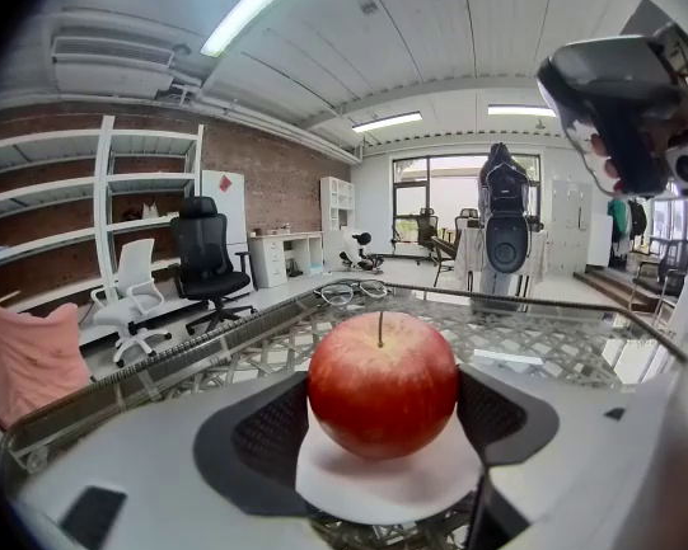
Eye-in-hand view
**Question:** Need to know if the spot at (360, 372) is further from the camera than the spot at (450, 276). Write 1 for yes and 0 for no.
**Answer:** 0

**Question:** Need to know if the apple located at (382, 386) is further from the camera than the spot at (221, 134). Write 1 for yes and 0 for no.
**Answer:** 0

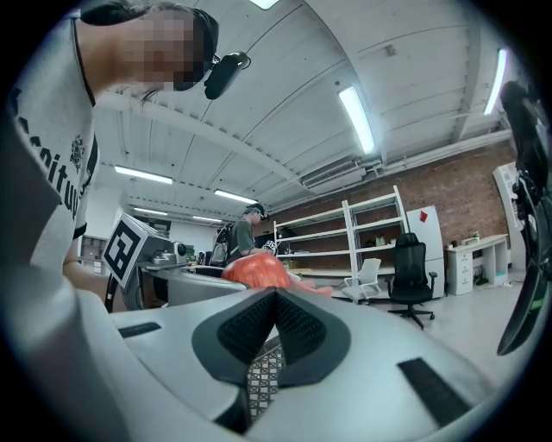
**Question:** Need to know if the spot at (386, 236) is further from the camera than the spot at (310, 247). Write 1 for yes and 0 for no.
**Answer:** 0

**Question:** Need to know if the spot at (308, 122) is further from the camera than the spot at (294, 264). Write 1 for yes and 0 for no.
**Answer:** 0

